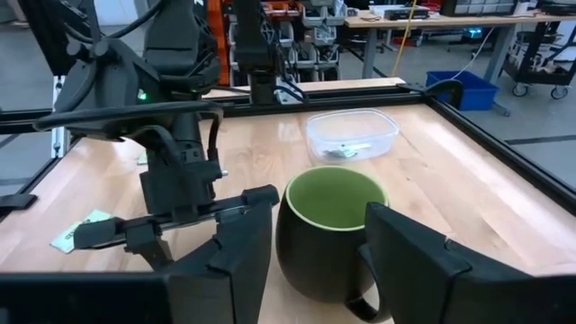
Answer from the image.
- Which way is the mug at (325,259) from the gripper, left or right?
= right
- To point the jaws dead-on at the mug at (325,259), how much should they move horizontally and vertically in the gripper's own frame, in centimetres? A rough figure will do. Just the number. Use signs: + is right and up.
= (2, -9)
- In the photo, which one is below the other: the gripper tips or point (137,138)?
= the gripper tips
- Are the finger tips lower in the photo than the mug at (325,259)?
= no
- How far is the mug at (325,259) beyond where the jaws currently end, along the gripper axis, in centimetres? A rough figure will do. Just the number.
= 9
